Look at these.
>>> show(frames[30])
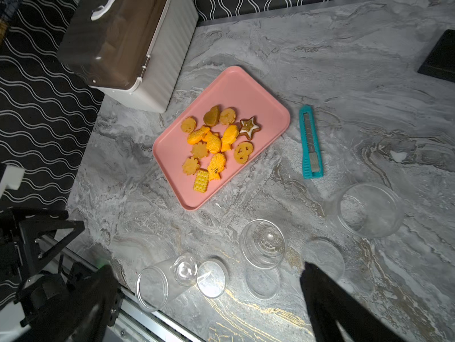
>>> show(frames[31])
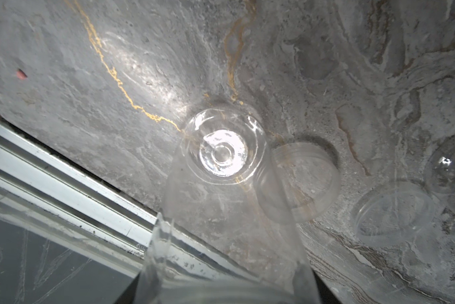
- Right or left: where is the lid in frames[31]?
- Right
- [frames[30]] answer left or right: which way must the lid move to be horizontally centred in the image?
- Right
